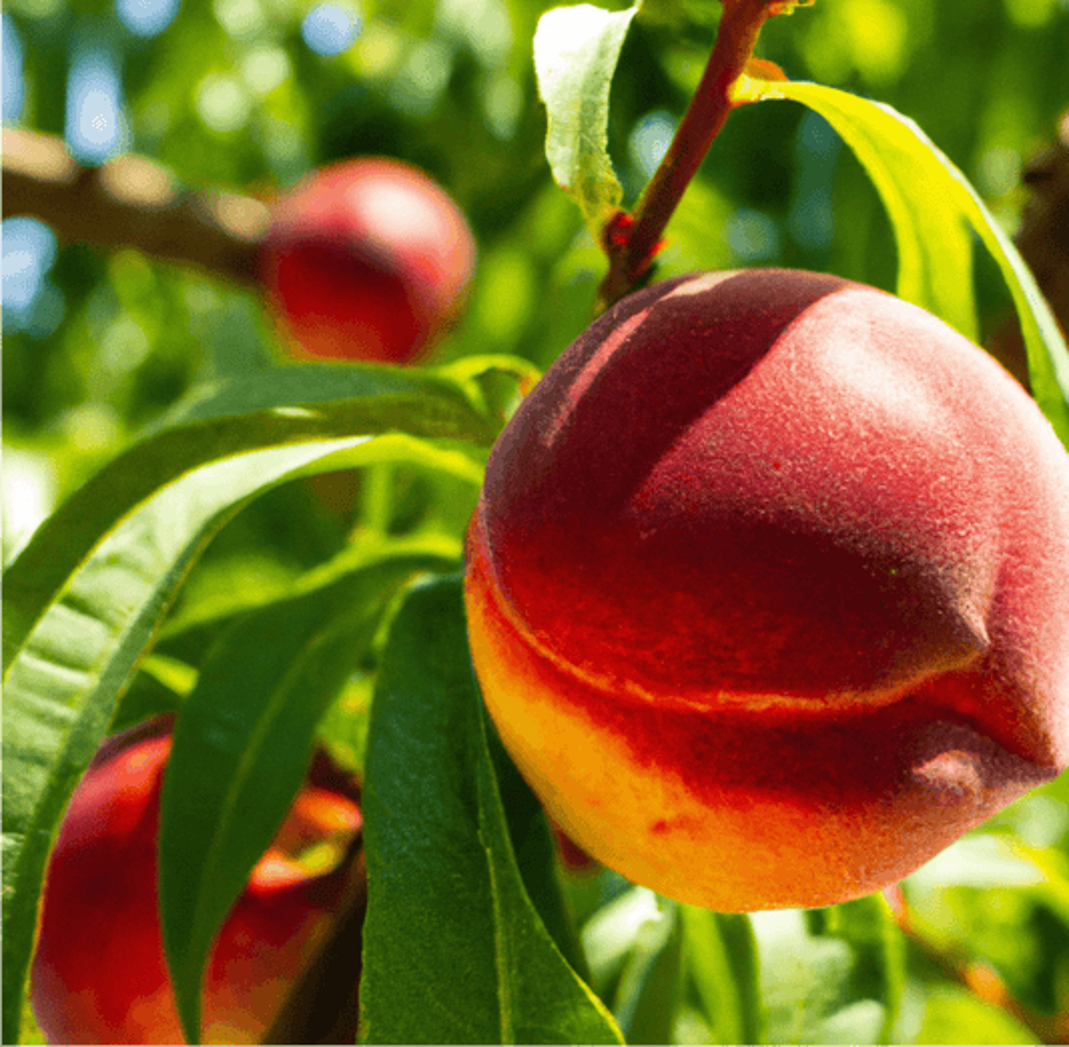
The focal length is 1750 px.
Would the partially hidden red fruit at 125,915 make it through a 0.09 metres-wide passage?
Yes
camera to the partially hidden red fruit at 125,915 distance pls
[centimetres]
Roughly 30.7 centimetres
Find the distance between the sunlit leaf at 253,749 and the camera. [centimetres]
Roughly 30.5 centimetres
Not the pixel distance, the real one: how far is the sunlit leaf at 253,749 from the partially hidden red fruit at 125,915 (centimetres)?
Roughly 3.8 centimetres
